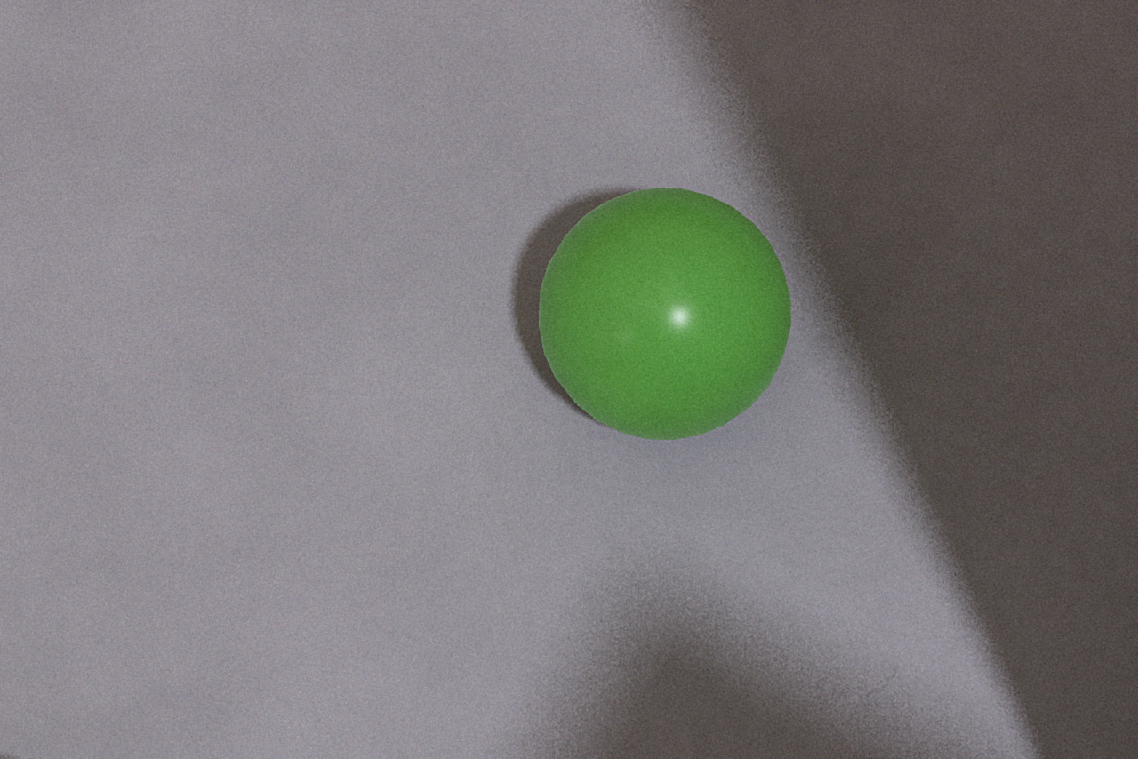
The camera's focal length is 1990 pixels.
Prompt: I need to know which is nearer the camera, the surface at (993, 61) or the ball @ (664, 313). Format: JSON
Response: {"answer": "ball @ (664, 313)"}

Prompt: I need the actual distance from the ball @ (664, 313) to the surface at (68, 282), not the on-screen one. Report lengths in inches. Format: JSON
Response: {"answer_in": 4.3}

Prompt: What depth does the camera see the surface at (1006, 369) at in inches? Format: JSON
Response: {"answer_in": 13.1}

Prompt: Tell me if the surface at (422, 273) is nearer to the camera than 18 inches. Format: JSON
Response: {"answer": true}

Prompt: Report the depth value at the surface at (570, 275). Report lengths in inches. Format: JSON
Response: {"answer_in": 11.9}

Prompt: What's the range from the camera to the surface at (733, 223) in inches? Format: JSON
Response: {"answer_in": 11.9}

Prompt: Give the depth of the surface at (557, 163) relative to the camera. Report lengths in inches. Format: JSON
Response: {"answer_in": 13.6}

